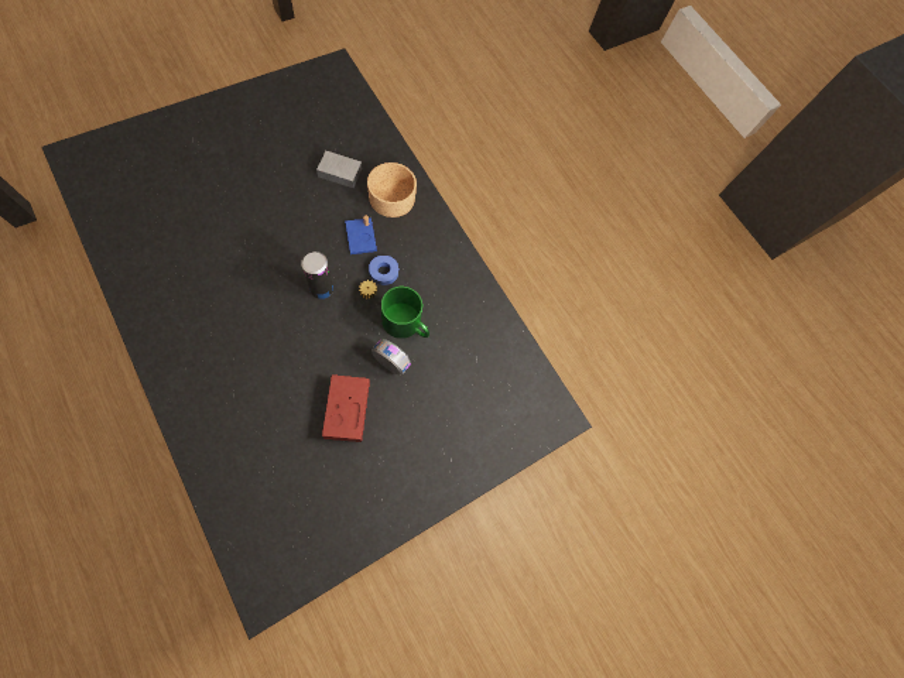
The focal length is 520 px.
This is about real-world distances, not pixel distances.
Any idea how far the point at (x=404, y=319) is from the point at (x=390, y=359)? Approx. 15 centimeters
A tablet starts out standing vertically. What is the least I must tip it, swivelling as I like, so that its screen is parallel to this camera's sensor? Approx. 69 deg
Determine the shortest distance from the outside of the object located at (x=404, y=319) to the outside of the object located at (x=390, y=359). Approx. 3 centimeters
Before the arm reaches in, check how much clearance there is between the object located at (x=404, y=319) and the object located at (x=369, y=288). Approx. 4 centimeters
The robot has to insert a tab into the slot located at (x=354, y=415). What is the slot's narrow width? Approx. 2 centimeters
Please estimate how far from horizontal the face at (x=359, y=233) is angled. Approx. 3 deg
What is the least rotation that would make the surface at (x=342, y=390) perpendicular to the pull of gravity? Approx. 1 deg
